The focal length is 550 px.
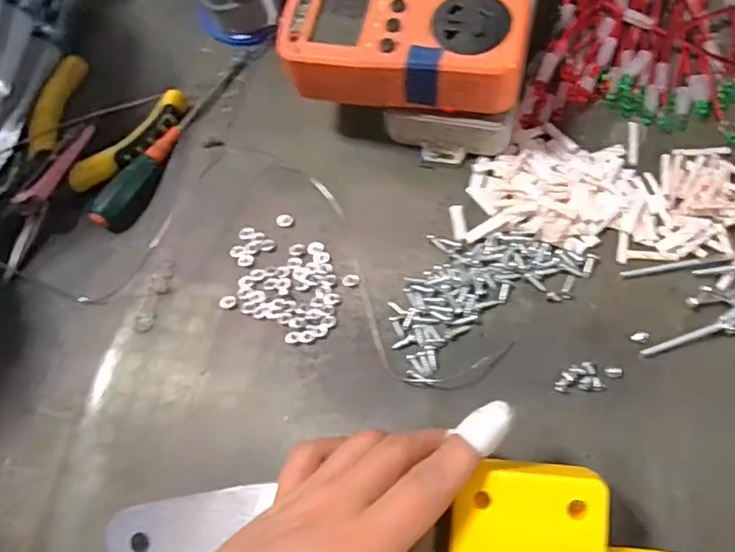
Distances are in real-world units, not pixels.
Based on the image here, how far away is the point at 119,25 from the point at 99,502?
0.321m

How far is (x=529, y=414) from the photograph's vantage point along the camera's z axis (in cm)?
26.5

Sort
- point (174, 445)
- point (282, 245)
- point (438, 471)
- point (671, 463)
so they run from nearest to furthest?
point (438, 471), point (671, 463), point (174, 445), point (282, 245)

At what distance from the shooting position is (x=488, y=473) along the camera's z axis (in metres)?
0.206

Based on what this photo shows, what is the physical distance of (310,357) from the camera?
300 millimetres

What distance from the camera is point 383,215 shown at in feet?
1.088

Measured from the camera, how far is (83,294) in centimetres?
33.1

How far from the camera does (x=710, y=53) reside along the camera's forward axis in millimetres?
340

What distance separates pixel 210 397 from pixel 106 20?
28.5cm

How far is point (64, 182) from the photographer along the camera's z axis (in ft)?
1.173

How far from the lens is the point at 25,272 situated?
347 mm

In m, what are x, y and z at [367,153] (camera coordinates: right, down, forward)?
(0.002, -0.075, 0.352)

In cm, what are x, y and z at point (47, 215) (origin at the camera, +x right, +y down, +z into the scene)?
(-18.5, -3.3, 35.5)

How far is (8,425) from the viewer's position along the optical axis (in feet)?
1.016

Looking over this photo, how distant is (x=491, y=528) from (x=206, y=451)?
0.153 m

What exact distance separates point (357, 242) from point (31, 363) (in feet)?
0.621

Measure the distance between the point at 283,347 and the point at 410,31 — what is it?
178mm

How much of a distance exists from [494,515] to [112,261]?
0.259 meters

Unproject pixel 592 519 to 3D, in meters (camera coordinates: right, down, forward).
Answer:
(0.086, 0.093, 0.193)

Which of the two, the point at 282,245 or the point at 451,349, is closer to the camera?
the point at 451,349

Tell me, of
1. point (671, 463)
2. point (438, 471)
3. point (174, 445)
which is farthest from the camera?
point (174, 445)

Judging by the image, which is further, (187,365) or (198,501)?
(187,365)

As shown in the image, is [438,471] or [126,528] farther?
[126,528]
